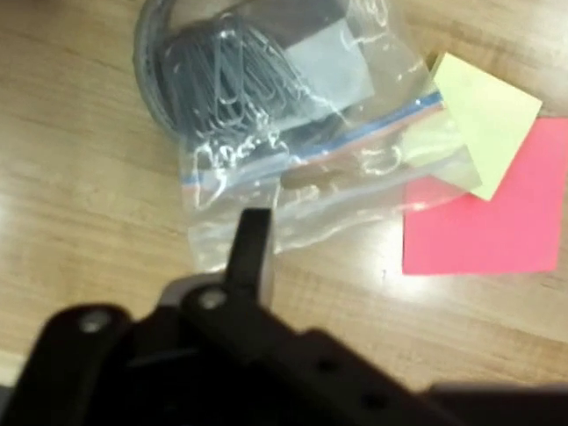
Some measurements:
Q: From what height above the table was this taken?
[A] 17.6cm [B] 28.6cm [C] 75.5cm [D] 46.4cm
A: B
